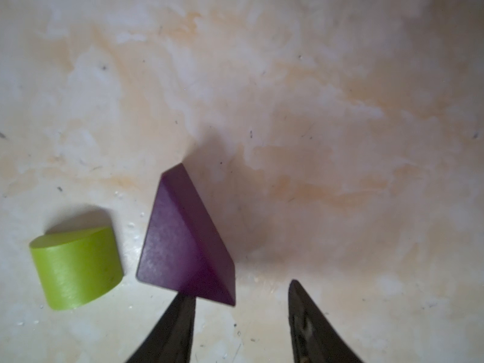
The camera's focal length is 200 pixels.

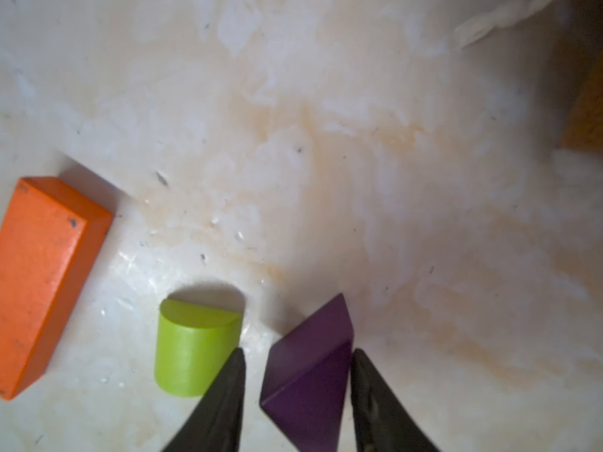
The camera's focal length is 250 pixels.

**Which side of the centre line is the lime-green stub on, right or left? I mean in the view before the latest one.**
left

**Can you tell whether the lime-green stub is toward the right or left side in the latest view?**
left

